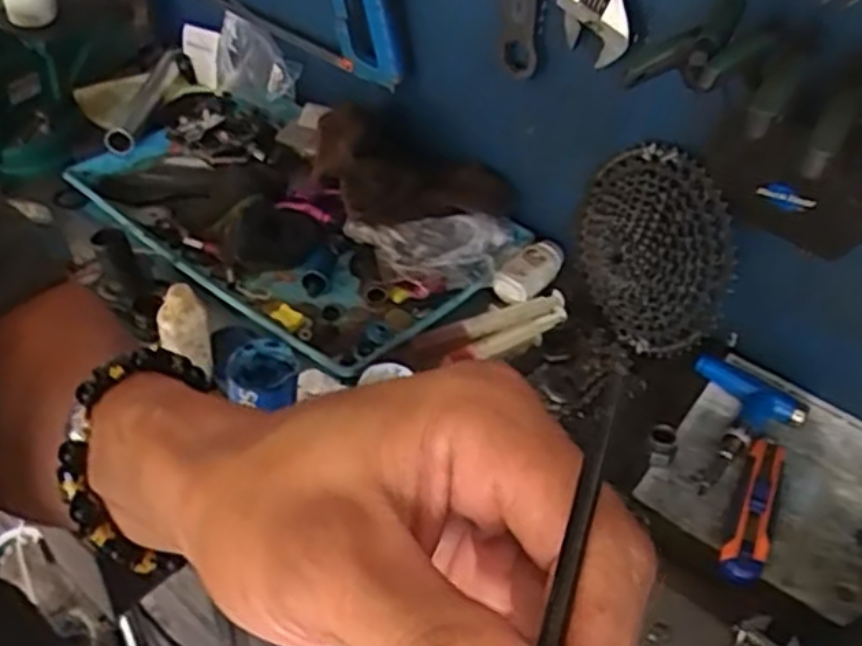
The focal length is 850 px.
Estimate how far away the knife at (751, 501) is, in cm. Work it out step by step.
Edges: (768, 438), (736, 581)
True size across the view ≈ 12.1 cm
Apparent size = √((768 − 736)² + (581 − 438)²) = 147 px
Distance = focal length × true size / apparent size = 850 × 12.1 / 147 = 70.0 cm
